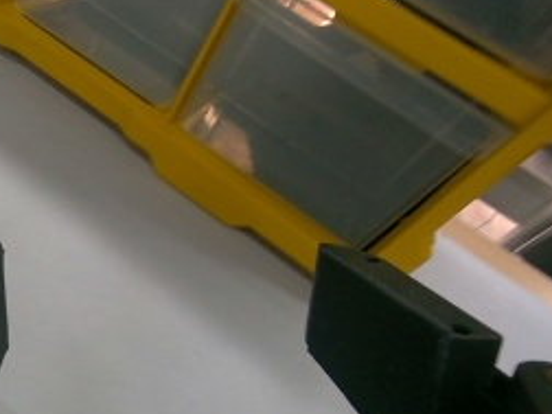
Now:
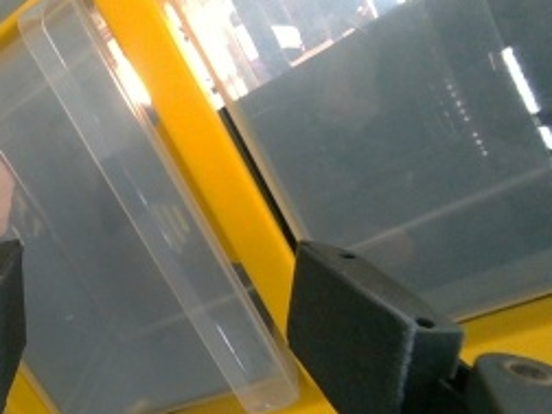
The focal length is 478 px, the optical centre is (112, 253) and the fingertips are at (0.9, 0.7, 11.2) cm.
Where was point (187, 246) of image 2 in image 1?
[379, 70]
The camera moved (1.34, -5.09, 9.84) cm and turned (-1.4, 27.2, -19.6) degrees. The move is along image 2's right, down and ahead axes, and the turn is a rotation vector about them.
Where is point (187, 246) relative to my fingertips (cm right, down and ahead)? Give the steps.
In image 1: (379, 70)
Lens distortion: small
Corrected for the turn = (379, 70) rotated by (1.4, -27.2, 19.6) degrees = (173, 136)
Parallax in y = 136 - 246 = -110 px
Pixels from centre = 136 - 253 = -117 px
Depth = (focal length · move down - pixels from centre · move ahead) / parallax = (478 · (-5.09) - (-117) · 9.84) / (-110) = (-2433.02 - (-1151.28)) / (-110) = -1281.74 / (-110) = 11.7 cm
Right of the camera = (x - centre x) · depth / focal length = (187 - 112) · 11.7 / 478 = 1.8 cm
Down from the camera = (y - centre y) · depth / focal length = (246 - 253) · 11.7 / 478 = -0.2 cm
From the fingertips = (right, down, depth) - fingertips = (1.8, -0.2, 11.7) - (0.9, 0.7, 11.2) = (0.9, -0.9, 0.5) cm
Between the fingers? maybe
